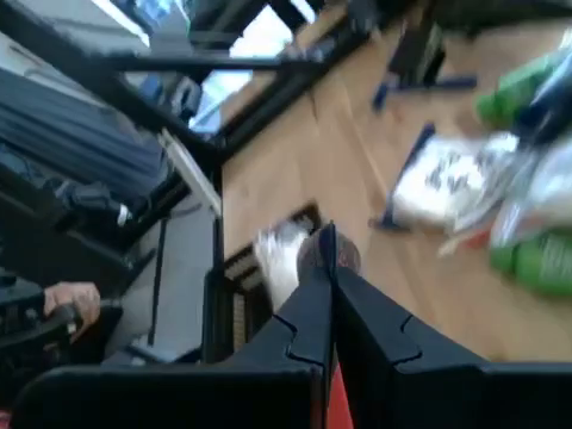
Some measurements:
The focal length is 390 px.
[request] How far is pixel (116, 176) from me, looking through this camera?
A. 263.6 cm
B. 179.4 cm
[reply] A
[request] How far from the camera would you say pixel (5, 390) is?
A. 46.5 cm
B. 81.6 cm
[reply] A
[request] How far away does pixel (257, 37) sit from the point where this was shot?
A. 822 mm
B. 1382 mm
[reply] A
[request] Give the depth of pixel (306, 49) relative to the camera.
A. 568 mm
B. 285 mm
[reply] A
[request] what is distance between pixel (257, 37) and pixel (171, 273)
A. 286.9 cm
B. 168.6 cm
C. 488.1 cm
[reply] B
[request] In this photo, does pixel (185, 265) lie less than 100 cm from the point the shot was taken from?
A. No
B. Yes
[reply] A
